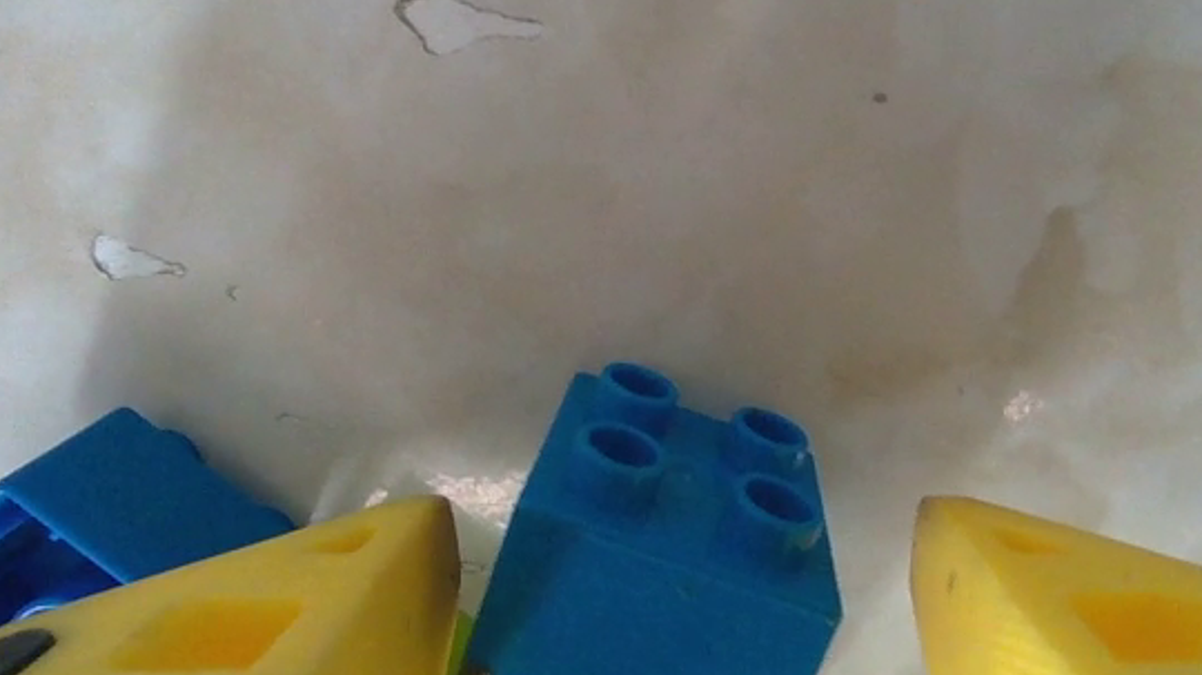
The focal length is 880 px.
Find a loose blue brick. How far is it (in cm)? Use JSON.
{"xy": [668, 571], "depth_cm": 7.8}
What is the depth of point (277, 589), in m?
0.071
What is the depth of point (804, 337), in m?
0.107
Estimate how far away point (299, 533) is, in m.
0.080
